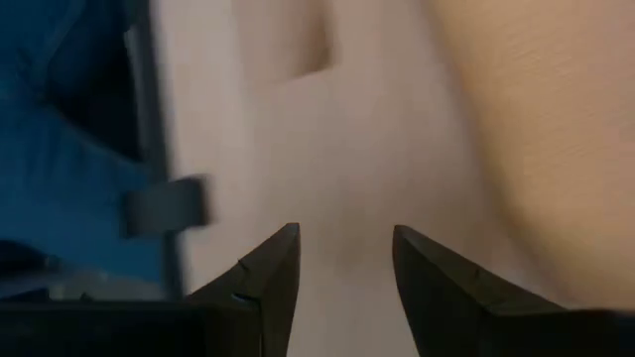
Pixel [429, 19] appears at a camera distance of 0.120 m.
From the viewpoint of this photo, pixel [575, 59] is 0.105 m away.
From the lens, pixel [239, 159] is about 0.150 m away.
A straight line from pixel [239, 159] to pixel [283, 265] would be 0.086 m long.
